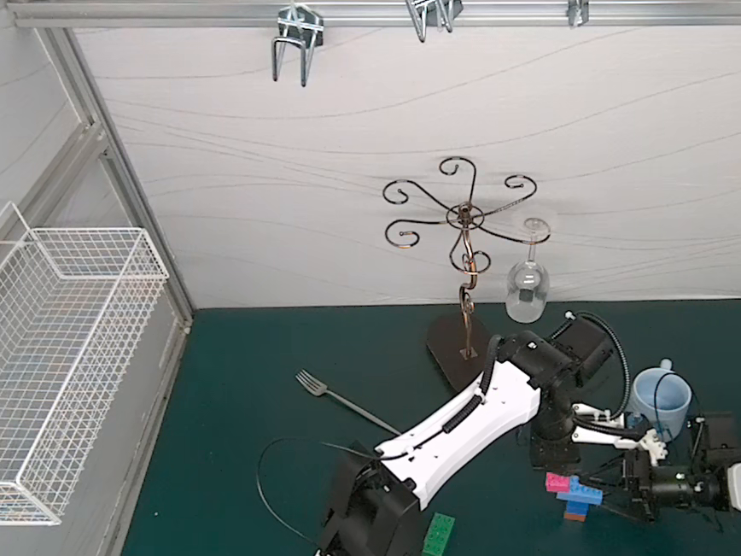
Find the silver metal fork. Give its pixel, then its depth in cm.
(312, 383), 113.3 cm
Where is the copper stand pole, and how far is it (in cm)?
(465, 220), 91.6 cm
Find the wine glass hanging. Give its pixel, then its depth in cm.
(528, 289), 99.6 cm
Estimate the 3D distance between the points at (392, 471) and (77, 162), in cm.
66.9
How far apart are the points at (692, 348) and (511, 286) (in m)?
0.425
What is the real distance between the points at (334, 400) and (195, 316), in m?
0.373
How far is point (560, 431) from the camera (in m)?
0.792
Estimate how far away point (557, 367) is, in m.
0.665
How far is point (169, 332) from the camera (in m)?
1.229
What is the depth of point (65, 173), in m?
0.847
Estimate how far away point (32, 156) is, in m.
0.819
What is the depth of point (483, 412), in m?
0.627
